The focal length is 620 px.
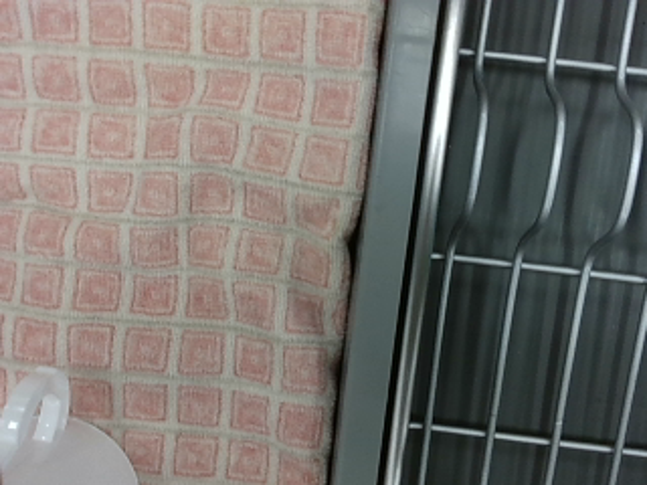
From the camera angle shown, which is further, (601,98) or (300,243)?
(601,98)

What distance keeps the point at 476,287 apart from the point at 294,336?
109 mm

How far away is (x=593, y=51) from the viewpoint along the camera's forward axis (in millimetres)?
291

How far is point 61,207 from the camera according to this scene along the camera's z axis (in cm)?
25.3

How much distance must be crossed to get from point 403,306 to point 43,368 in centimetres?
13.6

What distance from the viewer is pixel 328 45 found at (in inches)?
8.76

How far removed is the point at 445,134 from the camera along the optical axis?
0.212 meters

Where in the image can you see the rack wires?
[536, 243]

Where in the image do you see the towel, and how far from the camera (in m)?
[182, 223], 0.248 m

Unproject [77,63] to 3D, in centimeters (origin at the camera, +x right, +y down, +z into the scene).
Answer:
(-9.8, -6.8, 23.8)

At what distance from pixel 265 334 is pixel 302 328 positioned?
0.015 m

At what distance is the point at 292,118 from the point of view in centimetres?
23.2

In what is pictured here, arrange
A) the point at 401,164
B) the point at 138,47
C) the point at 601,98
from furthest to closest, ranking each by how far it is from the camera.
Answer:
the point at 601,98 > the point at 138,47 > the point at 401,164

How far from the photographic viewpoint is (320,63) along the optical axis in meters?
0.225

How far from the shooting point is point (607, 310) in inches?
11.94

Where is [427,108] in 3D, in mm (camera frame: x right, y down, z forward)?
(32, -46, 212)

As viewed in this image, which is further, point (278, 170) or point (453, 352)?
point (453, 352)

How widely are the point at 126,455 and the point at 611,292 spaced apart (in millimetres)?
234

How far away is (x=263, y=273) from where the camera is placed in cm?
24.3
